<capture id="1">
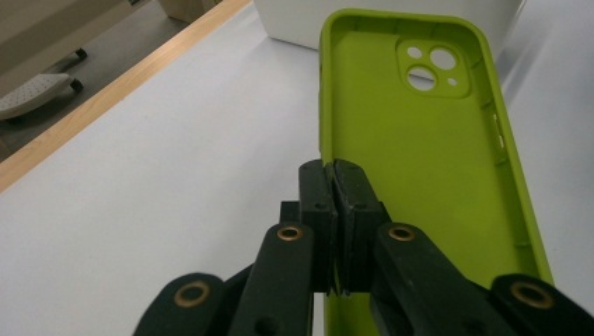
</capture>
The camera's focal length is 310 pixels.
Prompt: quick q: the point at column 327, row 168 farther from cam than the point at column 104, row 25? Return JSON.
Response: {"result": false}

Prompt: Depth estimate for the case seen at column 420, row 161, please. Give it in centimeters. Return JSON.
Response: {"result_cm": 10.7}

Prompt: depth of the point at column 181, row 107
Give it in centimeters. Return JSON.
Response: {"result_cm": 35.2}

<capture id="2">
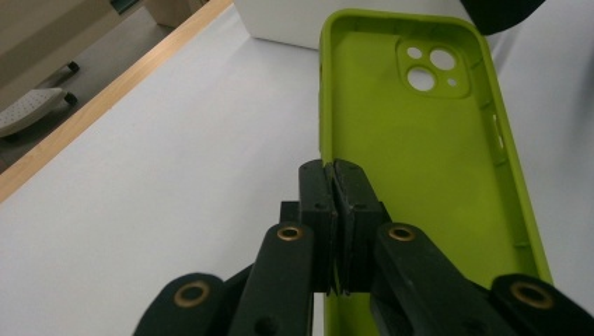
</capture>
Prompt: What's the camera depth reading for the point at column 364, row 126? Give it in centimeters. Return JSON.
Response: {"result_cm": 11.3}

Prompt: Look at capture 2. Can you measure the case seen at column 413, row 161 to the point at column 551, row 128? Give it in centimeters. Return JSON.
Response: {"result_cm": 18.9}

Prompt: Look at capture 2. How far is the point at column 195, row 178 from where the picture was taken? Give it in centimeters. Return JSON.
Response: {"result_cm": 28.6}

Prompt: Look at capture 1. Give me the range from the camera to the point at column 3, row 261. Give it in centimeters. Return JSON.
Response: {"result_cm": 27.6}

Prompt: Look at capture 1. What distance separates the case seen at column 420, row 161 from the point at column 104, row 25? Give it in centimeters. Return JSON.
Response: {"result_cm": 151.5}

